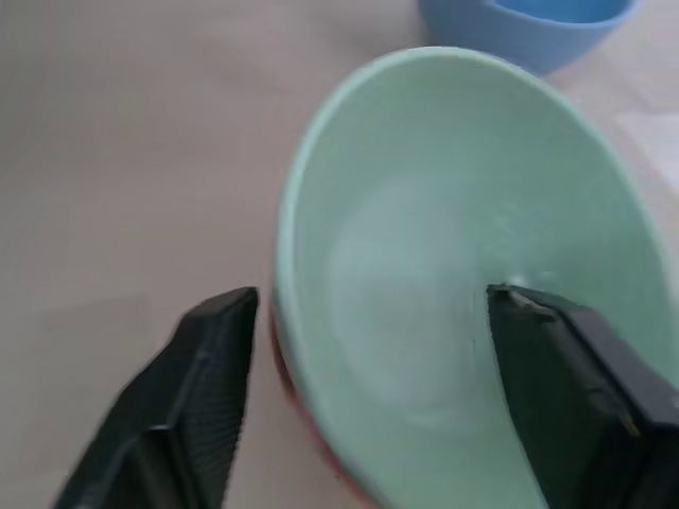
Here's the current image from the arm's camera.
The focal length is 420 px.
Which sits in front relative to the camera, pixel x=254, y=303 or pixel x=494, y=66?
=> pixel x=254, y=303
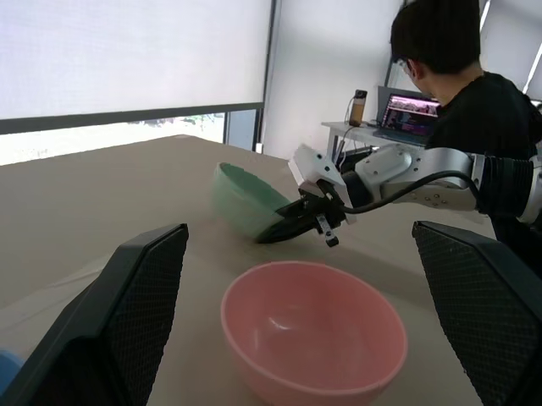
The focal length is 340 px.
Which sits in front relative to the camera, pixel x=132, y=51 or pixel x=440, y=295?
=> pixel x=440, y=295
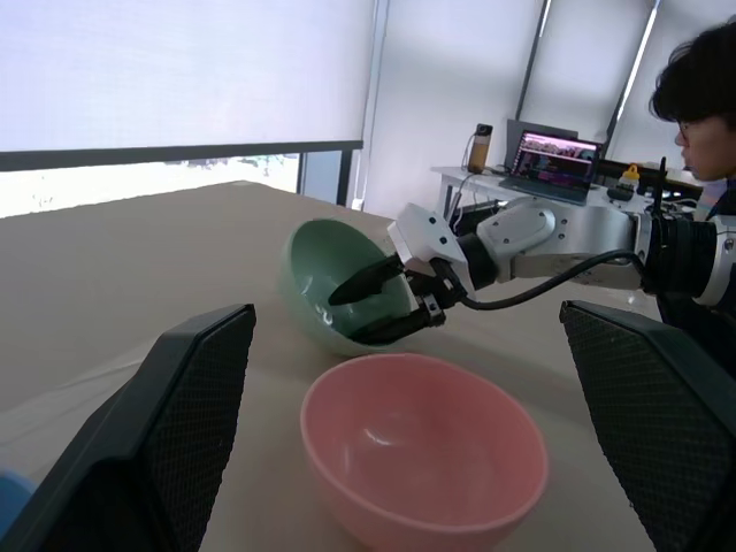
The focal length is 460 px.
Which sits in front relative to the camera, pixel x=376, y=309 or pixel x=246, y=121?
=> pixel x=376, y=309
